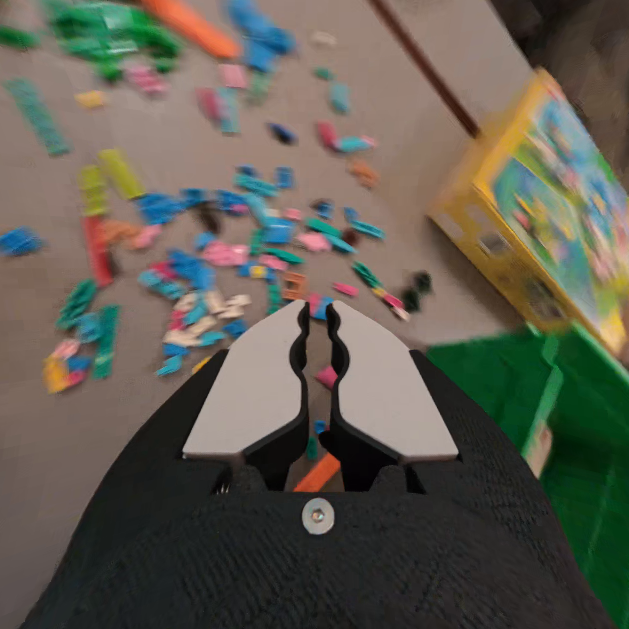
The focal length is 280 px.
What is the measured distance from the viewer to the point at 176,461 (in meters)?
0.06

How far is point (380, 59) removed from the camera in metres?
0.30

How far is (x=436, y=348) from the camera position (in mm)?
277

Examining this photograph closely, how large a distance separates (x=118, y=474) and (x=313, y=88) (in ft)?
1.06

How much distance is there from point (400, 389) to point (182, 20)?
31.2 cm

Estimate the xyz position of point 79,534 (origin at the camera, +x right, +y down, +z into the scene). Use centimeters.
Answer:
(-4.3, 4.0, 5.1)

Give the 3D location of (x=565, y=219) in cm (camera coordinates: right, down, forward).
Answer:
(26.1, -9.8, 28.8)

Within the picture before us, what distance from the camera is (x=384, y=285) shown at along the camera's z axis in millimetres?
279

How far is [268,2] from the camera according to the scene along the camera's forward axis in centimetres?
25.8

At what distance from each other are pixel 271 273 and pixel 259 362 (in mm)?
157

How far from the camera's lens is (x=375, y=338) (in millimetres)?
100

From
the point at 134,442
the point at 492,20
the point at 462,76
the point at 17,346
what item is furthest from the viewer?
the point at 492,20

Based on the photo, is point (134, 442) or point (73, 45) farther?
point (73, 45)

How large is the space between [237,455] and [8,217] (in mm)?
231

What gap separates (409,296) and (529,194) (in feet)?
0.50

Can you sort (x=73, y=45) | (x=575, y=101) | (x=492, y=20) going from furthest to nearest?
(x=575, y=101) > (x=492, y=20) > (x=73, y=45)

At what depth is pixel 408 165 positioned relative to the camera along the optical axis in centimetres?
30.2

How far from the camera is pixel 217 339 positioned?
21.8cm

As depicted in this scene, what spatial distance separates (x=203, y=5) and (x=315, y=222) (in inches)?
7.63

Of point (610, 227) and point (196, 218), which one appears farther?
point (610, 227)

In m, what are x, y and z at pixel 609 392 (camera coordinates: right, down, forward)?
(0.223, 0.060, 0.204)

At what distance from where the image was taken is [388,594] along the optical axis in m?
0.04

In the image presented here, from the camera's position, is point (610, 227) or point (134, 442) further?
point (610, 227)
